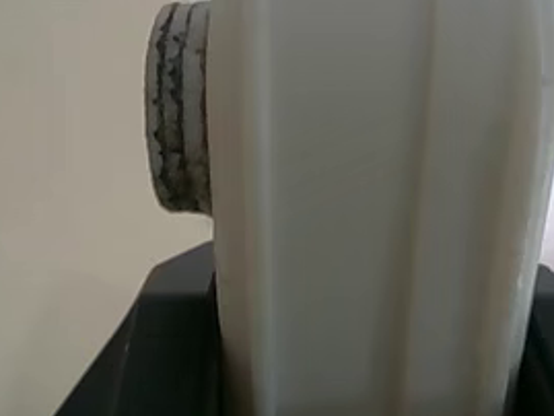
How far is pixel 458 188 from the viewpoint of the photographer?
0.060m

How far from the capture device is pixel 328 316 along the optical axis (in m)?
0.062

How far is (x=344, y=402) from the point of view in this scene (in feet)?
0.209

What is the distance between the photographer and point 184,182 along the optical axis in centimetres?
7.4

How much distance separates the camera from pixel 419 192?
0.060m

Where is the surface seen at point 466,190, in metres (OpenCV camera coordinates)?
(0.014, -0.001, 0.060)

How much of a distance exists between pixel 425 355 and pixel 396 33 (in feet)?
0.080

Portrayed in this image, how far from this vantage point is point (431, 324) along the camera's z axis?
0.062 metres

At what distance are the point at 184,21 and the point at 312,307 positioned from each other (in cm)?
3.0

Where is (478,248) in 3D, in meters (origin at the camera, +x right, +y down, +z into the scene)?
(0.015, 0.003, 0.061)

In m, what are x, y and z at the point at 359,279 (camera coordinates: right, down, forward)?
(0.006, 0.005, 0.061)

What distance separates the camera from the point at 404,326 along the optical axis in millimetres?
62

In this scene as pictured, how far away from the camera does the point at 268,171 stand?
6.0cm

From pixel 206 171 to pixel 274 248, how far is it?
0.014 metres

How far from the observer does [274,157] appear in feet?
0.198

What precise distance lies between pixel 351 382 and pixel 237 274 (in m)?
0.012
